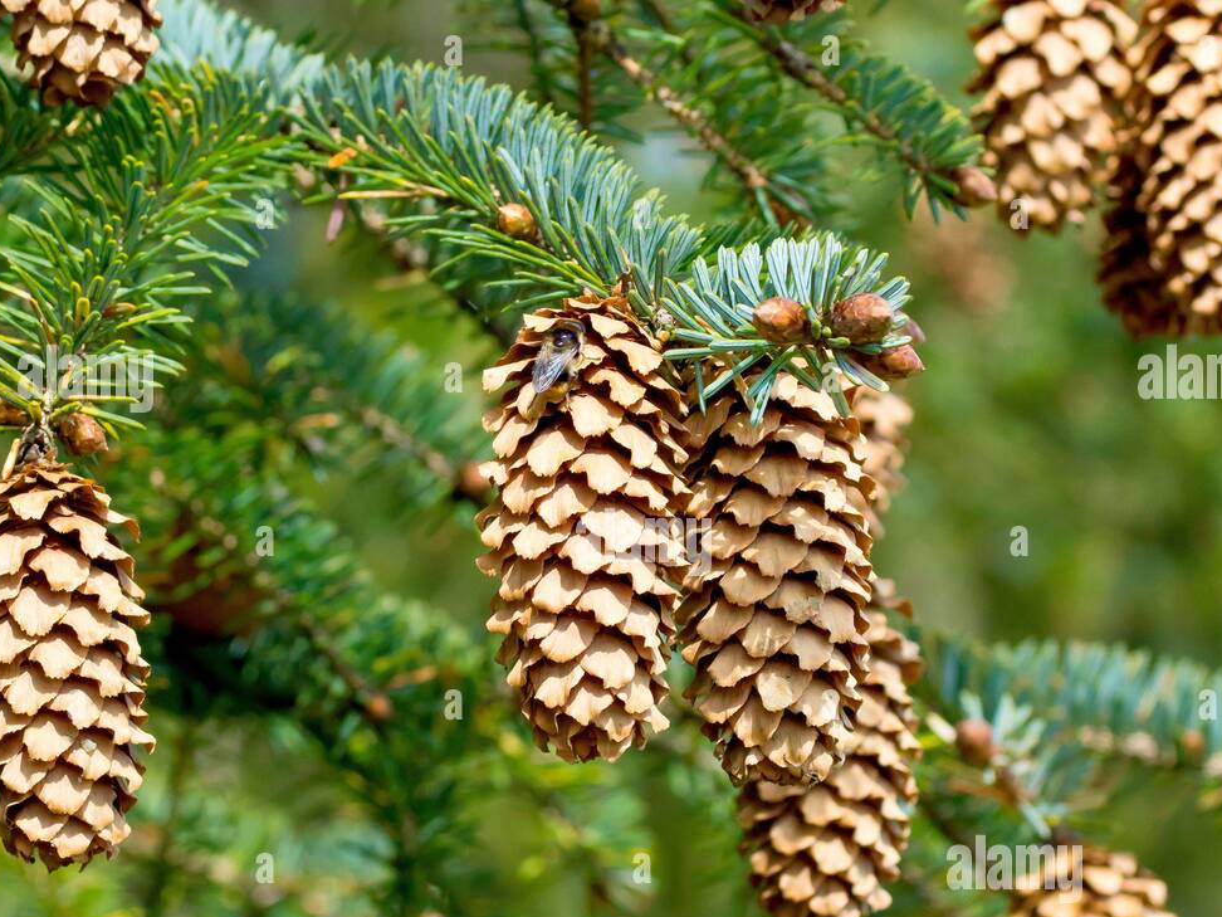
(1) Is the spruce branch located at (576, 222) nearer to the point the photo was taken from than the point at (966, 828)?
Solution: yes
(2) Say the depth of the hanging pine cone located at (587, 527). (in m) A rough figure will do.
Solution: Somewhere near 0.37 metres.
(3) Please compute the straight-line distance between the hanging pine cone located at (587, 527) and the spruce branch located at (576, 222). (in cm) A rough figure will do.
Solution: Approximately 6 centimetres.
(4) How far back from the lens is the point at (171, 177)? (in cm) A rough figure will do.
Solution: 42 centimetres or so.
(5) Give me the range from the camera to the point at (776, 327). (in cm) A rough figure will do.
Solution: Roughly 37 centimetres from the viewpoint.
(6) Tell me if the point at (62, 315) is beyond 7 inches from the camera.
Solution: yes
